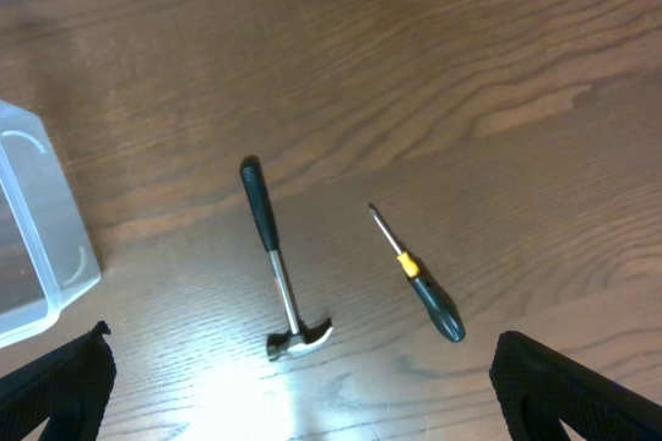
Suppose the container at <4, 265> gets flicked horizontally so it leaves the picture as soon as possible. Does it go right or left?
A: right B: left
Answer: B: left
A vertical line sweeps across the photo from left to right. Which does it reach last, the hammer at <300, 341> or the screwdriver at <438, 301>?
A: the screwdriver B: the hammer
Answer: A: the screwdriver
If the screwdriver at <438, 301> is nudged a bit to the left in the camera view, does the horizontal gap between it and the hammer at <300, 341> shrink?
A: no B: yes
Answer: B: yes
